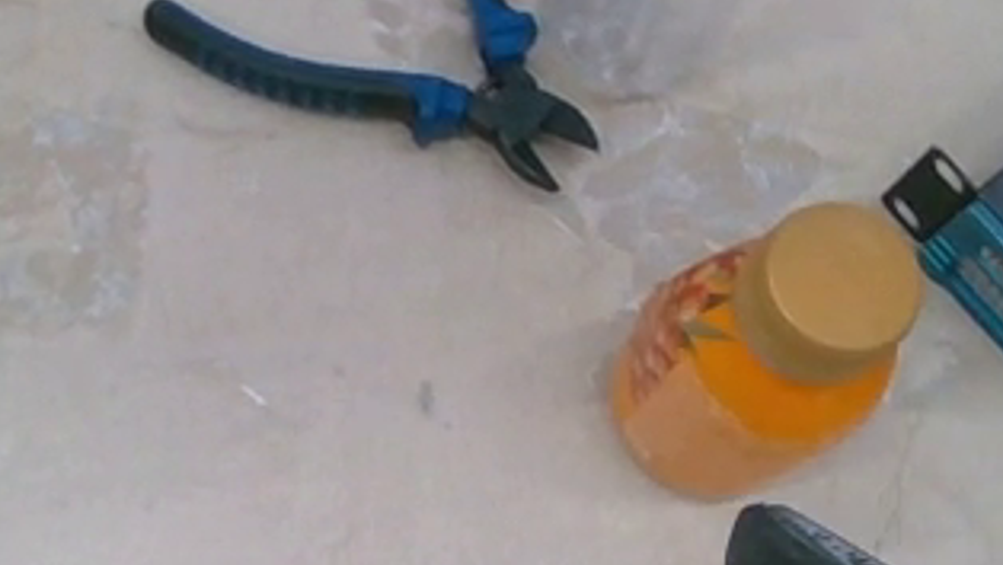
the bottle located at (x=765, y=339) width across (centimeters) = 6
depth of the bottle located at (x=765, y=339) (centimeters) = 33
